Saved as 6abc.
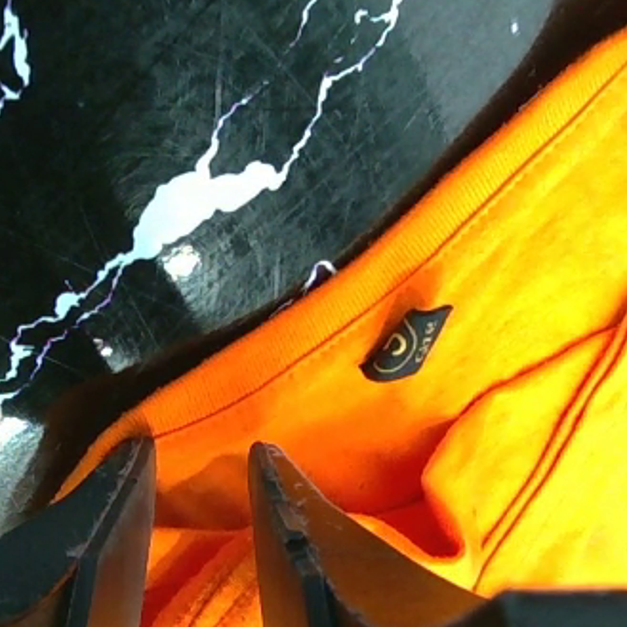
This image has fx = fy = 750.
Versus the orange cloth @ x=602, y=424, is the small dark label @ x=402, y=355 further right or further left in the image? Left.
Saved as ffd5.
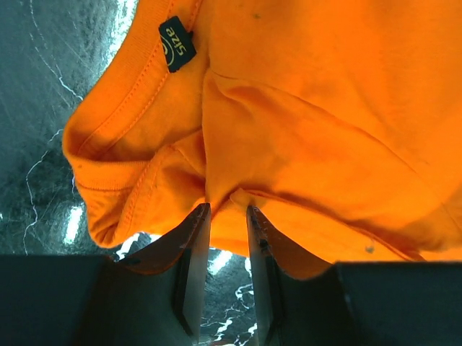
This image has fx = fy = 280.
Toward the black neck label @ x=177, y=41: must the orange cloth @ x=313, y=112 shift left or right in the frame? Left.
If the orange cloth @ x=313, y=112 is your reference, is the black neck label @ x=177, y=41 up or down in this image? Up.
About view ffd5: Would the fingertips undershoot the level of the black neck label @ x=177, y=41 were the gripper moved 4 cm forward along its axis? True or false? False.
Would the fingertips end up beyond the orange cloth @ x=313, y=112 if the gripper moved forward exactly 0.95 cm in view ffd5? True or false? False.
